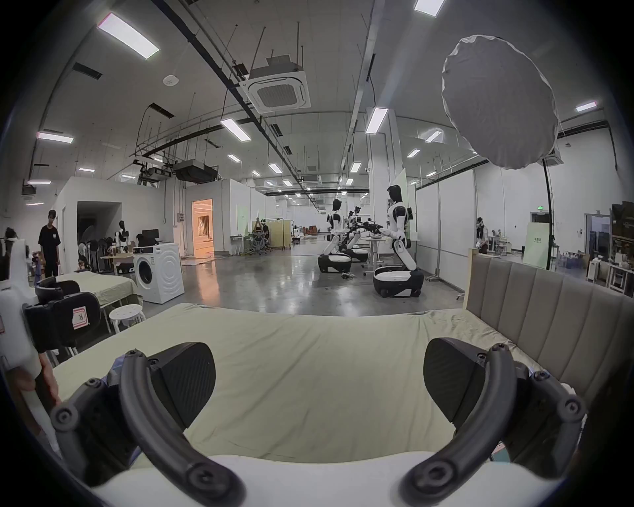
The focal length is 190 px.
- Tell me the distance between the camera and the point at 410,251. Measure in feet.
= 14.3
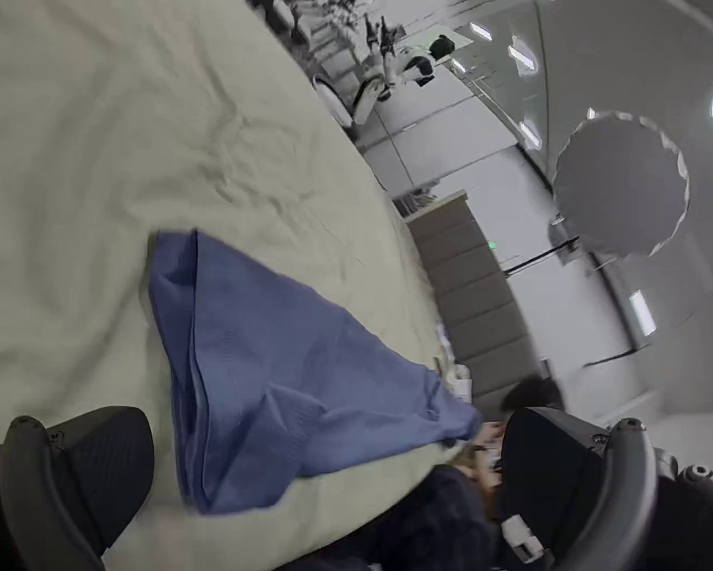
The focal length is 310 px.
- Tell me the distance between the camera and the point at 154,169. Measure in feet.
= 0.6
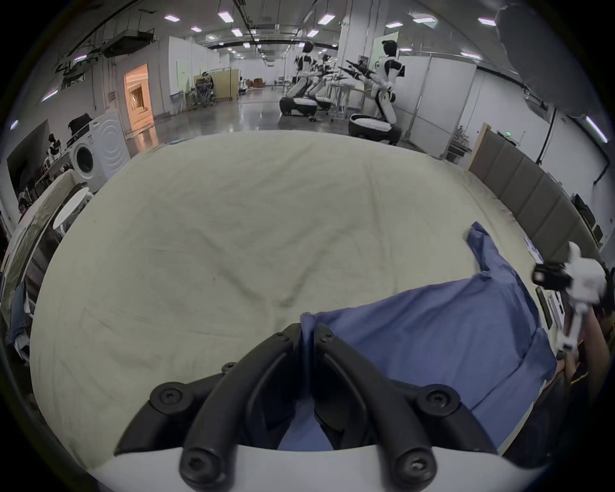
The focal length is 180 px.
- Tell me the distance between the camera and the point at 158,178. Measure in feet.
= 1.3
